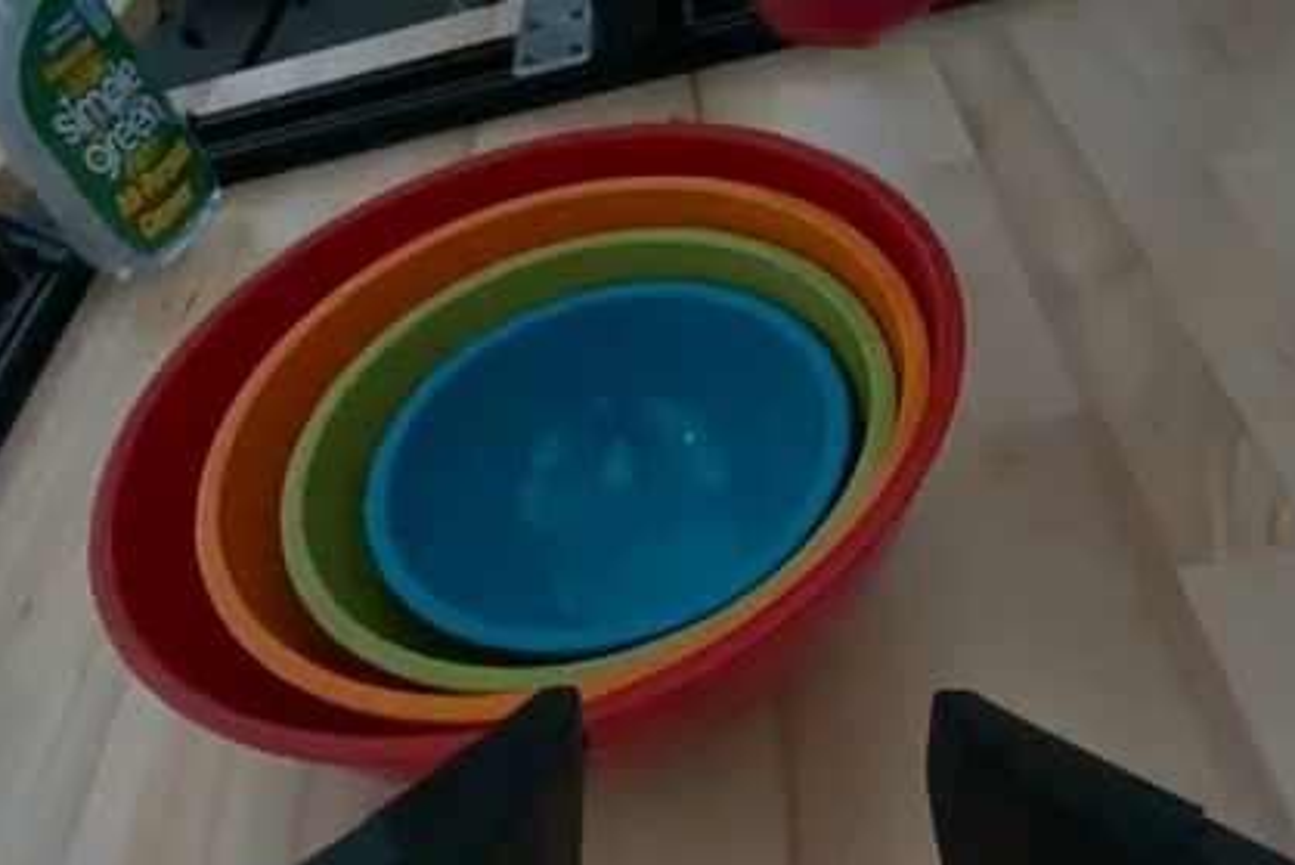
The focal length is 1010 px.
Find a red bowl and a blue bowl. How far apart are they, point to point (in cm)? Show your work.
Red bowl: at (181, 652), depth ~ 27.1 cm
Blue bowl: at (608, 463), depth ~ 37.8 cm
Offset across the image ~ 12.5 cm
Depth offset = 37.8 - 27.1 = 10.7 cm
Total distance = sqrt(offset across the image**2 + depth offset**2) = sqrt(12.5**2 + 10.7**2) = 16.5 cm
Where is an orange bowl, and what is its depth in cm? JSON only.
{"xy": [624, 203], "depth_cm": 36.5}
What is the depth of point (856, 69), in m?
0.59
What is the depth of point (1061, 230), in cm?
45.8
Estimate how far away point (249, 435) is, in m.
0.33
